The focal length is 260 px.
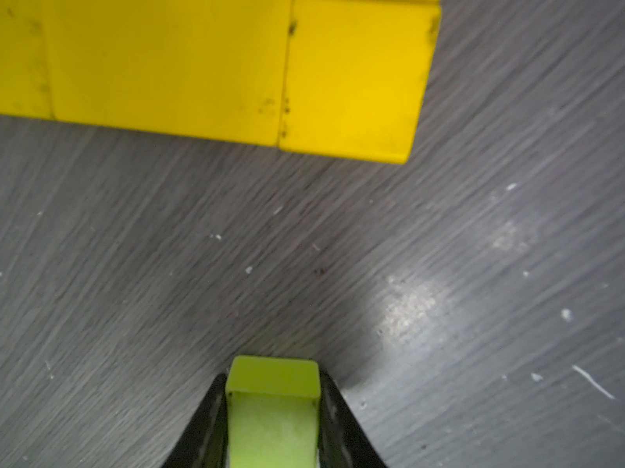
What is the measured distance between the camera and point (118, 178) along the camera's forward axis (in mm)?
77

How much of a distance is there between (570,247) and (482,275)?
0.073 ft

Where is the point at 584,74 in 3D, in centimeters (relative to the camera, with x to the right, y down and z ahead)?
(6.3, -3.5, 7.1)

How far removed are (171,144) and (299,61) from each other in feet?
0.146

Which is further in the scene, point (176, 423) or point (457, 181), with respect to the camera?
point (176, 423)

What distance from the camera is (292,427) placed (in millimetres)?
82

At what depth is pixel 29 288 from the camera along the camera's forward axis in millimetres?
87

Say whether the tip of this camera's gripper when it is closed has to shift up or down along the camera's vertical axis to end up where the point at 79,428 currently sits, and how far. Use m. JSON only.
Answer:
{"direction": "down", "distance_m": 0.031}

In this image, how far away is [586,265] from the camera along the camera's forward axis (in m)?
0.082

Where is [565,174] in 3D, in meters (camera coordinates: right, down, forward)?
(0.064, -0.014, 0.077)

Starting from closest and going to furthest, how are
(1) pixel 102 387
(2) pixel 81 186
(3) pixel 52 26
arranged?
(3) pixel 52 26, (2) pixel 81 186, (1) pixel 102 387

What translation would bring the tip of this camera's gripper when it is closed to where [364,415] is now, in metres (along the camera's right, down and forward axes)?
(0.030, 0.010, 0.003)

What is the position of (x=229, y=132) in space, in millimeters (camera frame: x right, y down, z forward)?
(-20, -23, 61)

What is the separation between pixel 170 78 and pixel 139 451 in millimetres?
140

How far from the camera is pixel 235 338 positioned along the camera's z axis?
0.298 ft

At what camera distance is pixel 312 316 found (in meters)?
0.088

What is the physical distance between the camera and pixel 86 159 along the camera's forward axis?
0.076 meters

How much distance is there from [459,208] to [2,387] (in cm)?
19.4

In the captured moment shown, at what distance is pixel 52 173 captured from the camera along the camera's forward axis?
0.077m

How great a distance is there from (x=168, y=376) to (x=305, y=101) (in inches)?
4.07

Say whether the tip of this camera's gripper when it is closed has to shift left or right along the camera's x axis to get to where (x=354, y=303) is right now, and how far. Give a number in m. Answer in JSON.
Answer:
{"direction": "right", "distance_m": 0.025}

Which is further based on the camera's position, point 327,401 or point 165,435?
point 165,435

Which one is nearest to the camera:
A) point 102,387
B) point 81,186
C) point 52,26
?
point 52,26

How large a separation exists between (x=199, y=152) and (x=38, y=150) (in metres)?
0.055

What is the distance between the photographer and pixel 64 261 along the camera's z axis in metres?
0.085

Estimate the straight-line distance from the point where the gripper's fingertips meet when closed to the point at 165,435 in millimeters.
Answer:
59

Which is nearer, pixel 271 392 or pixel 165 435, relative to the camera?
pixel 271 392
